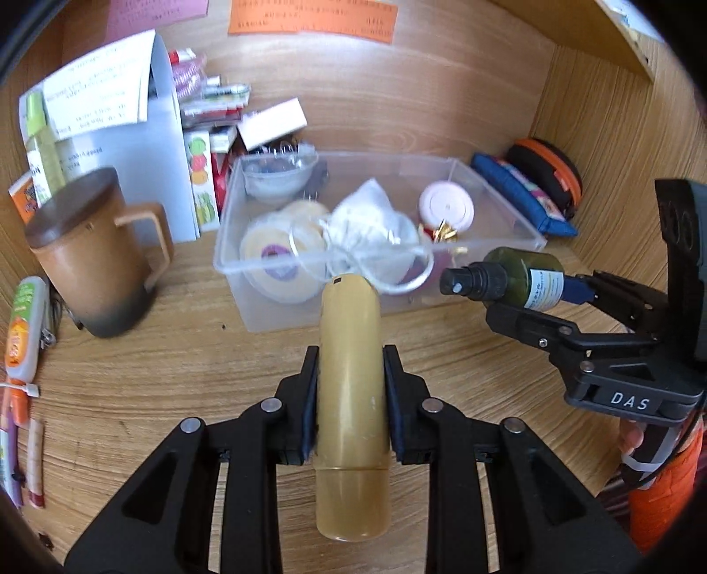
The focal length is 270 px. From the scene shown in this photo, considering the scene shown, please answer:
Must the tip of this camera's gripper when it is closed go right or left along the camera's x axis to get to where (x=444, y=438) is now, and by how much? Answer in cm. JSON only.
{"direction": "right", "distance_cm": 2.5}

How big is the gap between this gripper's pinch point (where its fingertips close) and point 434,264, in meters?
0.088

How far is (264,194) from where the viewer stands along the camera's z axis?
273 millimetres

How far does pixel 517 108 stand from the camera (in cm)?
34.7

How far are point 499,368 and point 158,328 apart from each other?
280 millimetres

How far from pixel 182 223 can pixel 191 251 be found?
0.107 ft

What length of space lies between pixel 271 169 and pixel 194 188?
0.268ft

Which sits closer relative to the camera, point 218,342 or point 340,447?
point 340,447

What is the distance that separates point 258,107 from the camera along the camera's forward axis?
0.915 ft

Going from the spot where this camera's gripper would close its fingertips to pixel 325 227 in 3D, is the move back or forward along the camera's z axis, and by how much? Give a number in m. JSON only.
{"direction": "forward", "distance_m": 0.039}

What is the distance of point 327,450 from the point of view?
0.076m

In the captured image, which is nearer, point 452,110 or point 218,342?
point 218,342

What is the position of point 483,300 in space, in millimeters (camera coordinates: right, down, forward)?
(70, 8, 135)

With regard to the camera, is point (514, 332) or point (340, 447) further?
point (514, 332)

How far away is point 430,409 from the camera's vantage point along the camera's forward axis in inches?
2.93

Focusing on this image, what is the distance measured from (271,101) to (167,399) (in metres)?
0.343

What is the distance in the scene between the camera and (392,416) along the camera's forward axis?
80 mm

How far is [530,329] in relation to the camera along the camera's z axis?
0.116 m

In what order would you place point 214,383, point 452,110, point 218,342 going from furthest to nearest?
point 452,110
point 218,342
point 214,383

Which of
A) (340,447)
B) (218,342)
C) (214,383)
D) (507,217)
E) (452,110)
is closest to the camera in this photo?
(340,447)

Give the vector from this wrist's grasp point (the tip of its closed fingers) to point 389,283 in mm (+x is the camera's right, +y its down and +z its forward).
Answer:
(25, -36, 54)

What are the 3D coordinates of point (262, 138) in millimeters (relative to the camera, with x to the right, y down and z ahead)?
(-98, -158, 250)

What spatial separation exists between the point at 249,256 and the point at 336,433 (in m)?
0.136

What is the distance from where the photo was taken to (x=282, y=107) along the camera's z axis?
236 millimetres

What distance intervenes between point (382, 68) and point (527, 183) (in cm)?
27.3

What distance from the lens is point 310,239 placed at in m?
0.168

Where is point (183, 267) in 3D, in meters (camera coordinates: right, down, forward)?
(-0.163, -0.017, 0.223)
